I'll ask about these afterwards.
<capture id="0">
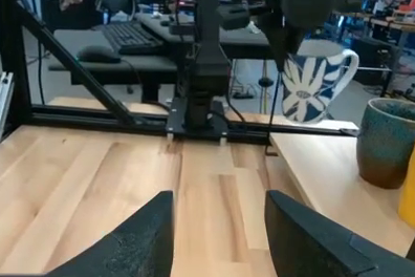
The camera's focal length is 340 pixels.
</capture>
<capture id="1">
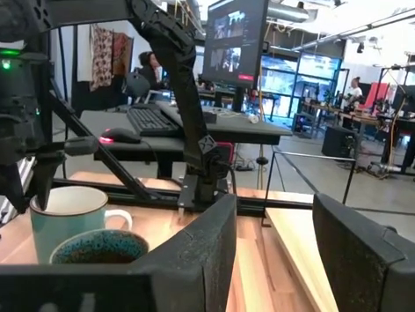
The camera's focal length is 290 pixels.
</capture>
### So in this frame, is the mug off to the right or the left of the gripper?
Left.

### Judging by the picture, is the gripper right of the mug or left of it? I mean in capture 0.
Left.

